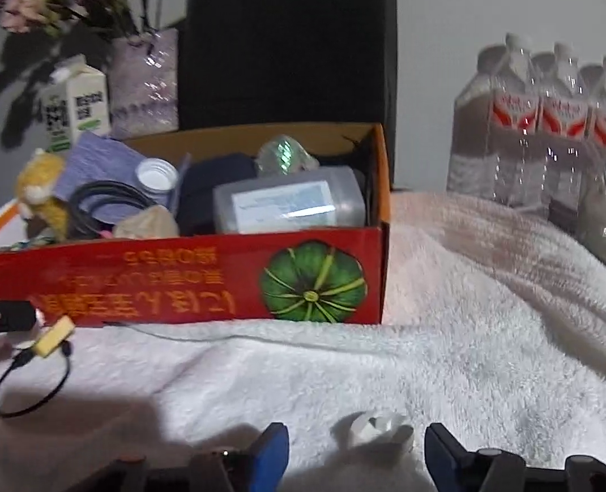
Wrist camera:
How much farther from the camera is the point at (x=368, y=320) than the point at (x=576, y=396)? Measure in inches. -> ~2.8 in
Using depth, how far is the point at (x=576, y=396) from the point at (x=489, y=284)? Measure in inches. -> ~3.9 in
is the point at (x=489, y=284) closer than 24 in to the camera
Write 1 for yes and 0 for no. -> 1
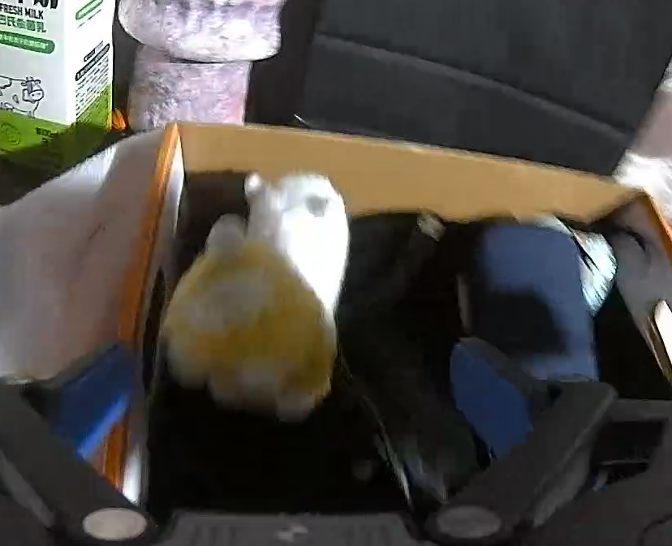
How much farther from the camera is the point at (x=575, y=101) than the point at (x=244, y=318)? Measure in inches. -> ~6.8 in
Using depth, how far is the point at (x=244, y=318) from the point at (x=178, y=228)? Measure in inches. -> ~4.7 in
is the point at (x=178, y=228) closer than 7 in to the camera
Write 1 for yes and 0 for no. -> 0
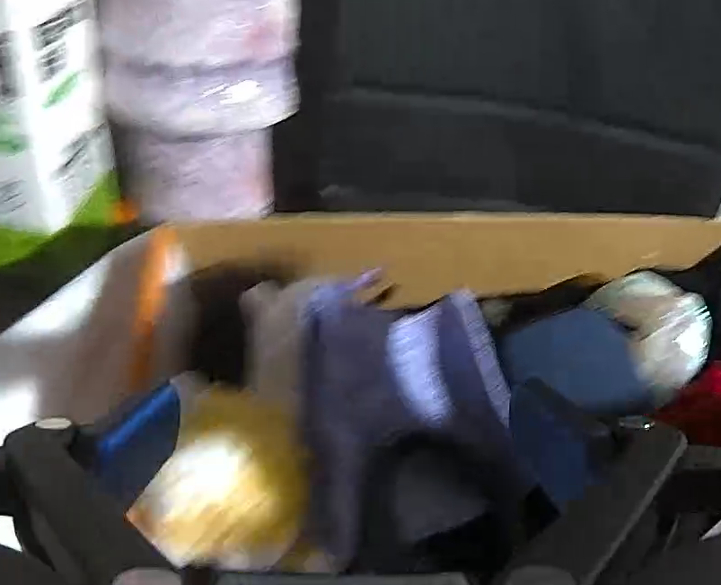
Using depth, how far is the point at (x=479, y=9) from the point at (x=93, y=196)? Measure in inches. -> ~9.8 in
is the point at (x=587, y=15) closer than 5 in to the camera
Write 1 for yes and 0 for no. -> 0
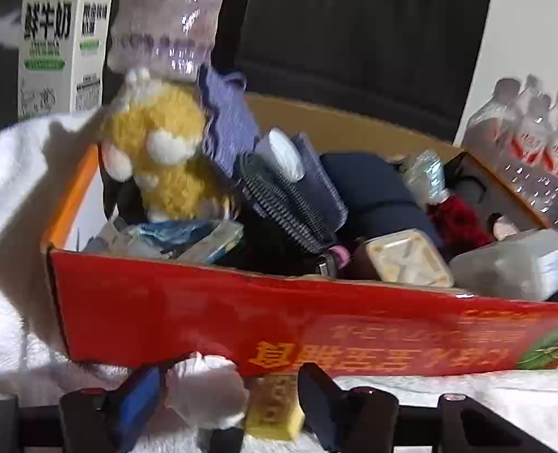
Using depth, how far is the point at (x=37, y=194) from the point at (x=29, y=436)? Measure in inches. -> ~7.1 in
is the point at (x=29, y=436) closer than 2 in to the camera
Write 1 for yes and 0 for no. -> 0
